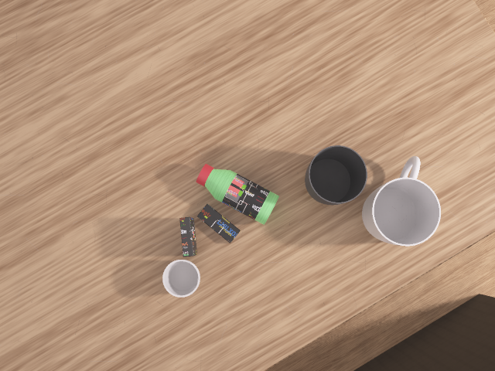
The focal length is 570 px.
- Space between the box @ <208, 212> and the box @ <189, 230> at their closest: 0.2 in
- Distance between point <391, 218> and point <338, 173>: 4.0 in
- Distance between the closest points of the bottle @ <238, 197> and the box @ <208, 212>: 0.5 in
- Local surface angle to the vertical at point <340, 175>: 90°
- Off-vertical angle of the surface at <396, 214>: 90°
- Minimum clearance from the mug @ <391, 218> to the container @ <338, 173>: 0.7 in
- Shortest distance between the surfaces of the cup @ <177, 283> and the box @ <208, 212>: 2.2 in
